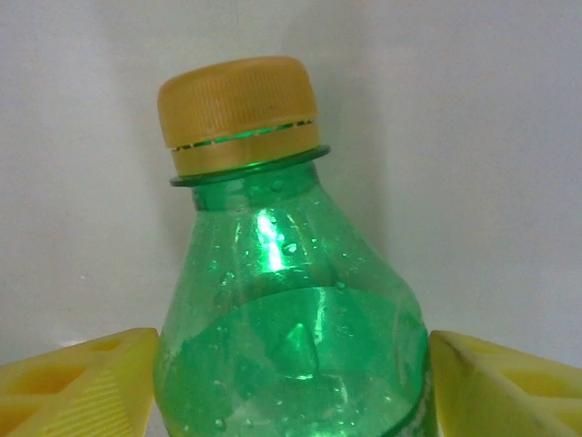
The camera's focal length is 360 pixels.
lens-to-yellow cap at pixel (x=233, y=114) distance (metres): 0.07
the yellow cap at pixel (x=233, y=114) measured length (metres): 0.03
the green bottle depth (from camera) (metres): 0.07
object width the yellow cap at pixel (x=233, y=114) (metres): 0.02
